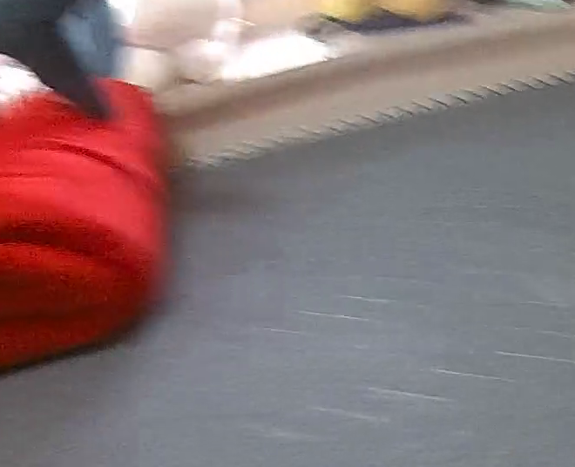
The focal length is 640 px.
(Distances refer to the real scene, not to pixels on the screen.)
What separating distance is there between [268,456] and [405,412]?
0.106m

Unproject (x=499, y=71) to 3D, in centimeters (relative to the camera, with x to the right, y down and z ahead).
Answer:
(39.7, -32.5, 119.6)

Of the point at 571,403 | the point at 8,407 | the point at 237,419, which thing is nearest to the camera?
the point at 571,403

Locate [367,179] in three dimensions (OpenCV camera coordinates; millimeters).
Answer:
(115, -81, 953)

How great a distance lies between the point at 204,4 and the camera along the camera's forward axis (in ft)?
4.065

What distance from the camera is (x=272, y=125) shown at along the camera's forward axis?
1.214m

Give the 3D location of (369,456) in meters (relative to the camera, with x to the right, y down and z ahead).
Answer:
(0.056, 0.153, 0.431)

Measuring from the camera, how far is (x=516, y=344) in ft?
1.630

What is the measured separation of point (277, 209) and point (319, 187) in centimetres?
7.8

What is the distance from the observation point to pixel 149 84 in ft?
3.896

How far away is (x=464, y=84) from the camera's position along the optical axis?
1.201 m

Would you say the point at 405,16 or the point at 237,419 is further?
the point at 405,16

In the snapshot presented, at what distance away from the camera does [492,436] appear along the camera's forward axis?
1.343 feet

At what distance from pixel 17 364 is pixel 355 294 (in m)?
0.417

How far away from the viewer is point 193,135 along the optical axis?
1.210m

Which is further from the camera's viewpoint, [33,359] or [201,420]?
[33,359]

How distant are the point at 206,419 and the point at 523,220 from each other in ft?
1.340

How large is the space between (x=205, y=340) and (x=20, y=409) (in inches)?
8.46

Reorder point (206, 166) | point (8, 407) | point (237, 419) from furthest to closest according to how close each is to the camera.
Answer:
point (206, 166) → point (8, 407) → point (237, 419)

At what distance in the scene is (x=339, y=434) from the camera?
0.463 m

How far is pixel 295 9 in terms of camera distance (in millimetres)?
1427

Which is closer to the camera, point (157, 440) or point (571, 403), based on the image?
point (571, 403)

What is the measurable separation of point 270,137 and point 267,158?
51 millimetres
